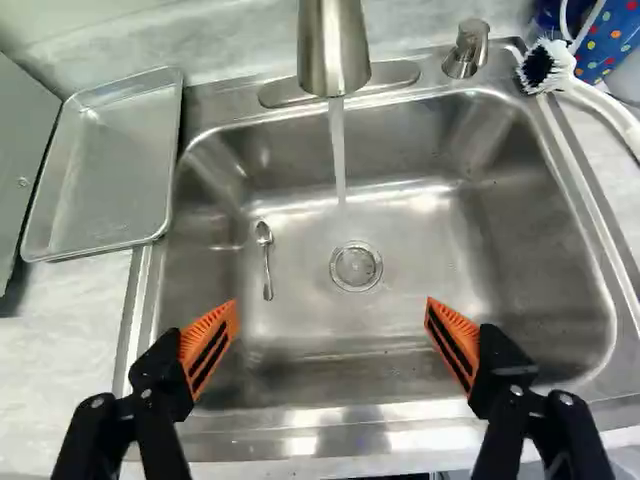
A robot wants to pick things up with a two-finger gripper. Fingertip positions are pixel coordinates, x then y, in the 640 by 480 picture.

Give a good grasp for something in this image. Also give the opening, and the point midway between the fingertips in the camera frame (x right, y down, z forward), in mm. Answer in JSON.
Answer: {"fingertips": [[446, 44], [490, 56]], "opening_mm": 66, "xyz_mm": [206, -295, 346]}

